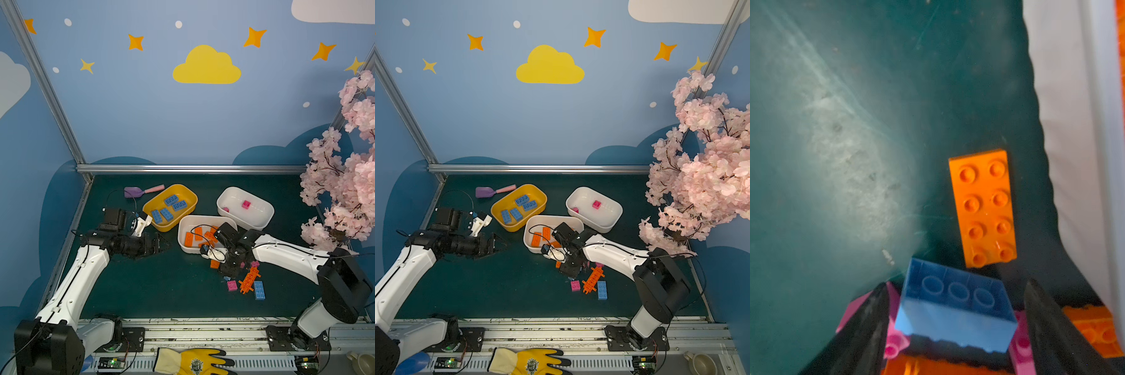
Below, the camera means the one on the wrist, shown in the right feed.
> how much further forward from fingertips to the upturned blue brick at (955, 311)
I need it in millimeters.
8 mm
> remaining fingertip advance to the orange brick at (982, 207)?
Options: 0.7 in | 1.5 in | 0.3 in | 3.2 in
1.5 in
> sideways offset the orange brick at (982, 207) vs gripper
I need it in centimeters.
right 1.8 cm
